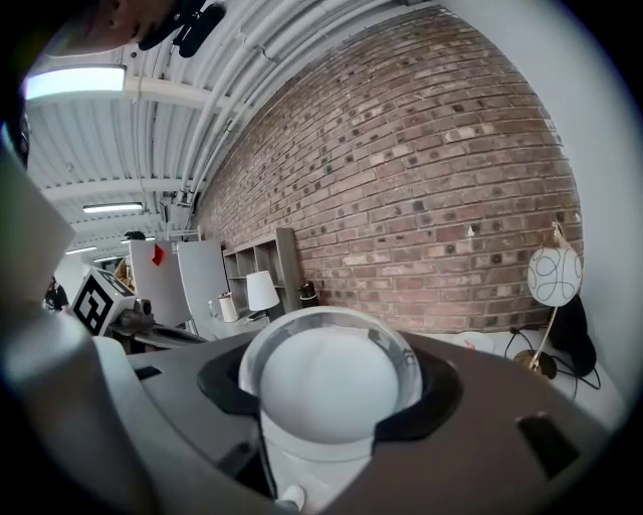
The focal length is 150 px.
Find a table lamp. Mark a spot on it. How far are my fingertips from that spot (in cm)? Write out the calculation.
Where the fingertips would meet: at (315, 327), depth ~ 10.7 cm
Table lamp: at (262, 294), depth ~ 69.2 cm
Forward = object depth - fingertip depth = 69.2 - 10.7 = 58.5 cm
Right of the fingertips ~ -29.1 cm
Down from the fingertips ~ 13.2 cm
Straight-line distance = sqrt(forward**2 + right**2 + down**2) = sqrt(58.5**2 + (-29.1)**2 + 13.2**2) = 66.7 cm
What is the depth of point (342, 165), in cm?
66.6
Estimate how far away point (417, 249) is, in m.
0.53
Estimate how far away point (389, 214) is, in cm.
57.8
